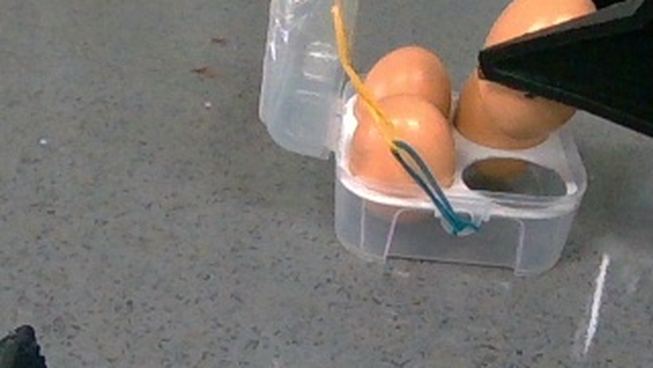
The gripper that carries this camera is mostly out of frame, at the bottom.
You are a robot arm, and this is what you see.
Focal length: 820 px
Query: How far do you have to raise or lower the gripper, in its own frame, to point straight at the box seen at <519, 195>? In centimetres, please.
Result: 9.3 cm down
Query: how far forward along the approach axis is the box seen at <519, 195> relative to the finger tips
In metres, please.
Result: 0.196 m
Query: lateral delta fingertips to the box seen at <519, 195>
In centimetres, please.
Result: 7.6 cm right
